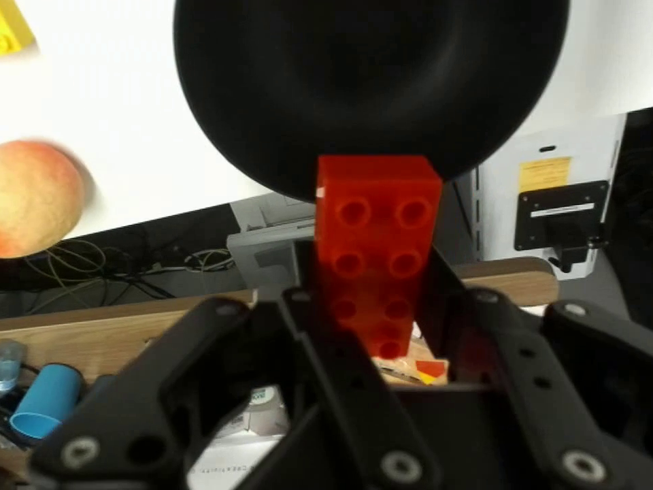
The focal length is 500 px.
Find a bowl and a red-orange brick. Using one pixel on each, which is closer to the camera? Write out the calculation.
Bowl: pixel (256, 102), depth ~ 28.1 cm
Red-orange brick: pixel (372, 224), depth ~ 14.1 cm
Compare the depths: 14.1 < 28.1
Answer: red-orange brick
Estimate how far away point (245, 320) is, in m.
0.117
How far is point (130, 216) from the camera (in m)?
0.393
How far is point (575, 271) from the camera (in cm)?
101.6
